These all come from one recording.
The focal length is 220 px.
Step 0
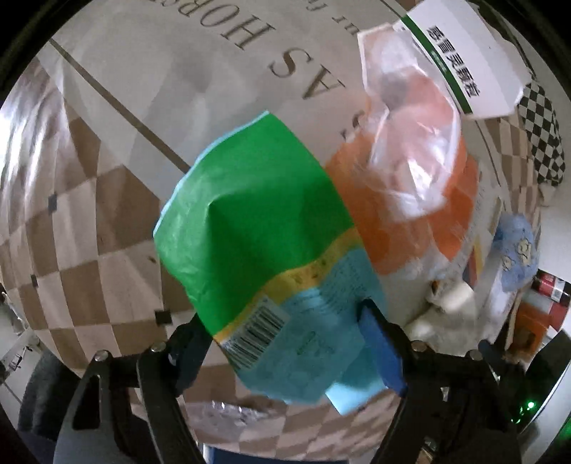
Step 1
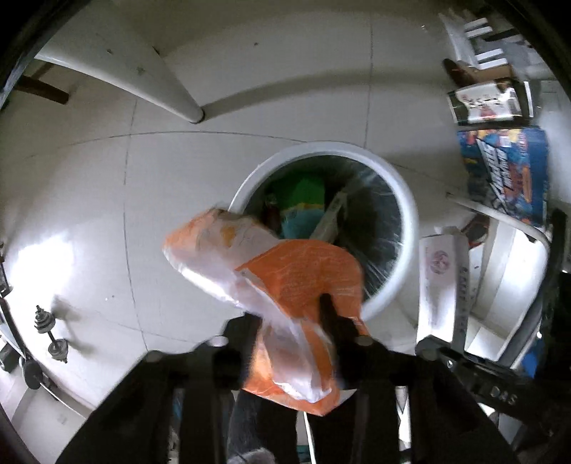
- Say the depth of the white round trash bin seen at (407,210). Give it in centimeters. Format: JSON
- {"answer_cm": 27.6}
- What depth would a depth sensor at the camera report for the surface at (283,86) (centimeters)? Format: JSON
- {"answer_cm": 45.8}
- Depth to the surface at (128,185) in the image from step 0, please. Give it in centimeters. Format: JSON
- {"answer_cm": 9.6}
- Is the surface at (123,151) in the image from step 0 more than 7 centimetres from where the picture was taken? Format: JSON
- {"answer": true}
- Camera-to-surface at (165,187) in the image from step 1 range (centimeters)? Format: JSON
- {"answer_cm": 51.5}
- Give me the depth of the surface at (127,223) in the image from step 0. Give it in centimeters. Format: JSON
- {"answer_cm": 10.1}
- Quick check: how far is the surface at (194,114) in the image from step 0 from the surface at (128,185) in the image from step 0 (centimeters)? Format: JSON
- {"answer_cm": 5.4}
